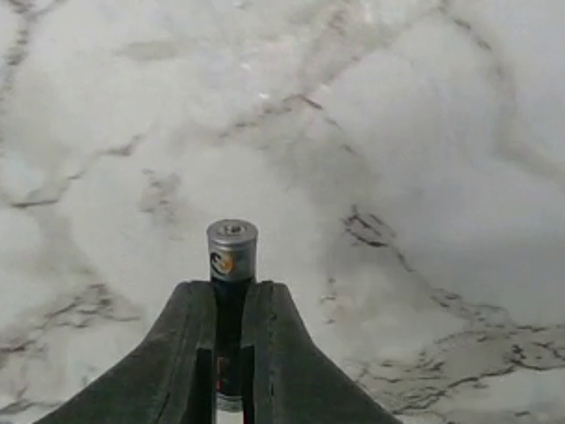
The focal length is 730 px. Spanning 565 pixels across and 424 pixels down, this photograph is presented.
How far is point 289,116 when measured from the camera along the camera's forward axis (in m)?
0.193

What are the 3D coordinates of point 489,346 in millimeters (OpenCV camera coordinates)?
(53, 34, 186)

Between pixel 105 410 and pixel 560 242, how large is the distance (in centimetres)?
12.7

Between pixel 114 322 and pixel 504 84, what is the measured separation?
135mm

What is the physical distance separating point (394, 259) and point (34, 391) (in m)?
0.135

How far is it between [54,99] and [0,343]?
0.088 meters

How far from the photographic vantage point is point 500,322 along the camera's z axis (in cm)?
18.4

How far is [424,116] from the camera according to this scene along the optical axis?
180 mm

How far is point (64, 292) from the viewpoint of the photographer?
233 mm

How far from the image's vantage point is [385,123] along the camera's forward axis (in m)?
0.184

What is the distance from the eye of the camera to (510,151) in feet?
0.573

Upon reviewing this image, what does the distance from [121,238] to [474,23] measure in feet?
0.387

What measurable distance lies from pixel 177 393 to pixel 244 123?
119 millimetres

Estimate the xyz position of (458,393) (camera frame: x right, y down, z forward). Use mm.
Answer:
(46, 47, 192)

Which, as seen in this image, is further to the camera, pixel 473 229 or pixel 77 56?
pixel 77 56

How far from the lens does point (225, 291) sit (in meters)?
0.136

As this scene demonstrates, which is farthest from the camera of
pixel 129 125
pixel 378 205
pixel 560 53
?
pixel 129 125

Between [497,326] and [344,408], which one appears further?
[497,326]

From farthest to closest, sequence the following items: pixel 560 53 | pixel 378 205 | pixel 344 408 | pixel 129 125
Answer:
pixel 129 125 > pixel 378 205 > pixel 560 53 > pixel 344 408

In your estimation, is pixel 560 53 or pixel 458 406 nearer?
pixel 560 53

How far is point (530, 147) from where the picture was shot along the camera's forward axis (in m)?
0.173

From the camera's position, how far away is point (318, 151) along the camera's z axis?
192mm

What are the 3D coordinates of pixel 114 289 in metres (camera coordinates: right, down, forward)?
(-0.052, 0.024, 0.225)
